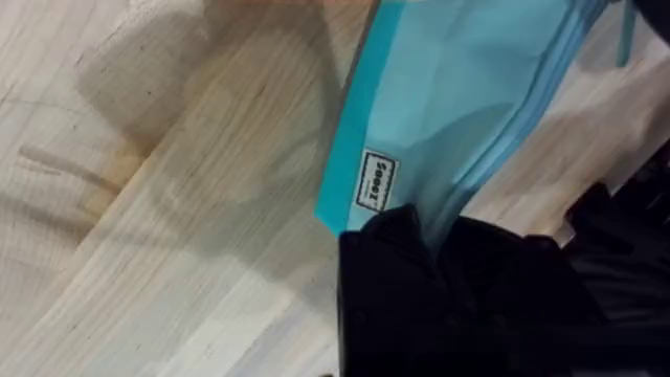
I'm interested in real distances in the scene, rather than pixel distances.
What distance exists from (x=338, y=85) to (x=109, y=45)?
117 millimetres

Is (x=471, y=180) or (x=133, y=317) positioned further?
(x=133, y=317)

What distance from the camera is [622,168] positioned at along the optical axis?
0.366 metres

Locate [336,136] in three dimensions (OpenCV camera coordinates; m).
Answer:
(0.003, -0.033, 0.227)

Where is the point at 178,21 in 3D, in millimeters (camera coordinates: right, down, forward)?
(-73, -81, 181)

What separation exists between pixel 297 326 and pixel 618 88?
0.326 metres

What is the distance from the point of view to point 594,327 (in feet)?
0.354

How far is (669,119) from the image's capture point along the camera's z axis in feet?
1.186

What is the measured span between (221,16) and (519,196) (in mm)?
272

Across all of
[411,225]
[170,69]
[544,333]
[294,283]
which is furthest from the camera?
[294,283]

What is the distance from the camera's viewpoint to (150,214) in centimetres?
21.4

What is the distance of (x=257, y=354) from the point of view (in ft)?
0.952

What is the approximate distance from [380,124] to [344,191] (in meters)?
0.047

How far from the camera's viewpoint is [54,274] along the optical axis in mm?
208

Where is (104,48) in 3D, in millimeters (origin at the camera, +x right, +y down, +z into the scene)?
(-104, -66, 174)

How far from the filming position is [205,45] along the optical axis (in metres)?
0.189

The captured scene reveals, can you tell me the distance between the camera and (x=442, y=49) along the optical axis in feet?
0.547

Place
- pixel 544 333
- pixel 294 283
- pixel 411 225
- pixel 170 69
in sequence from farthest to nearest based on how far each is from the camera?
pixel 294 283 > pixel 170 69 > pixel 411 225 > pixel 544 333

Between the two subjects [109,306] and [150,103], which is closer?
[150,103]

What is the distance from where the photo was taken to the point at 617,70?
0.308m

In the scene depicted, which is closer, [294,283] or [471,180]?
[471,180]

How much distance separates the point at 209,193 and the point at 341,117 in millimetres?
89

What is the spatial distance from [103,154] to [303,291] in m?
0.159
